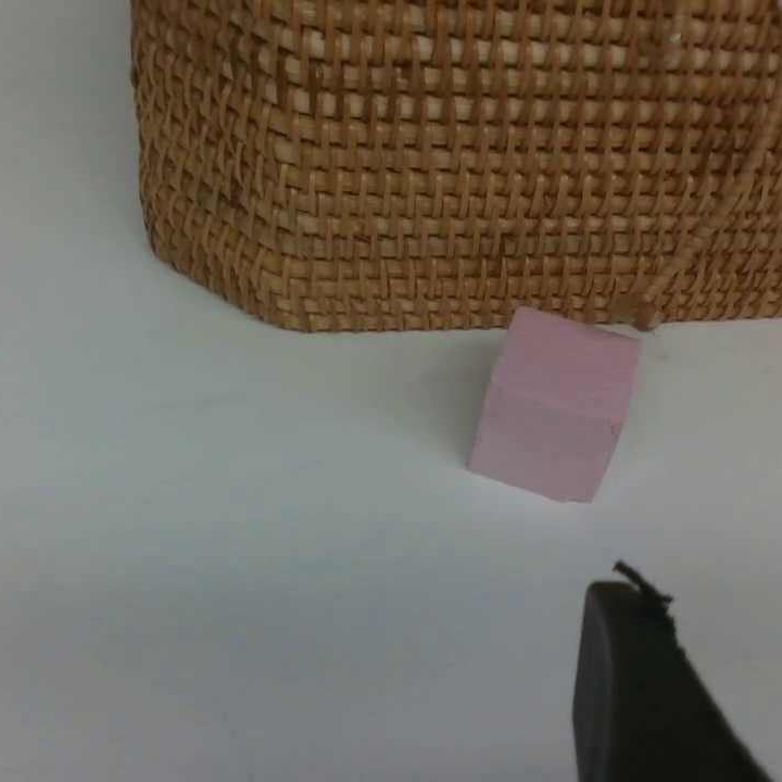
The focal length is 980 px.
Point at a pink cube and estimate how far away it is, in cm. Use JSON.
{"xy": [565, 365], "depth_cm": 25.2}
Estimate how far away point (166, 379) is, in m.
0.284
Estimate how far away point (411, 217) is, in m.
0.274
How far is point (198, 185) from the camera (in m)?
0.285
